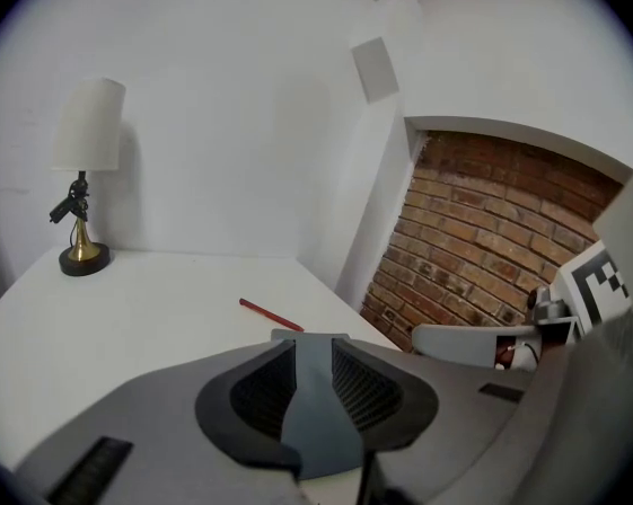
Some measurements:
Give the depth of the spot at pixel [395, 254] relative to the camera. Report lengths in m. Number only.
0.690
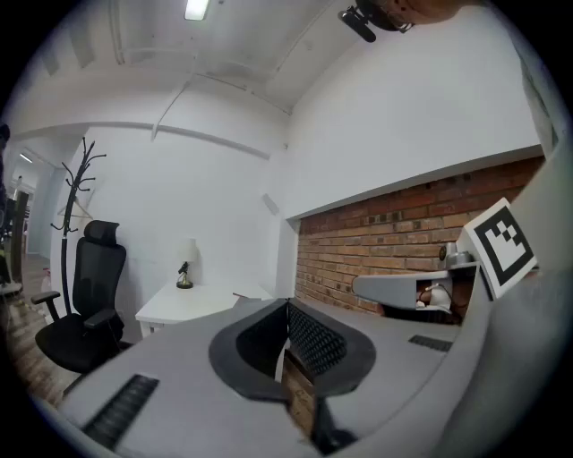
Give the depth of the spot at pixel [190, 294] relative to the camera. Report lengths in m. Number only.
0.762
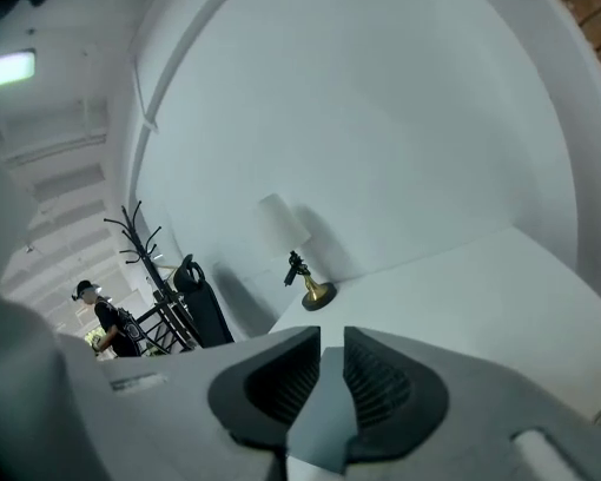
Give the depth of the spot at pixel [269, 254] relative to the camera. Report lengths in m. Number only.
0.565
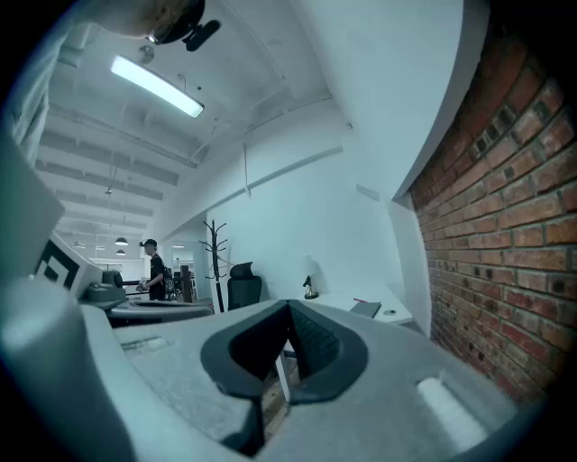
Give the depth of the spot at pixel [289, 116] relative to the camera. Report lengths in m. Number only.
1.676
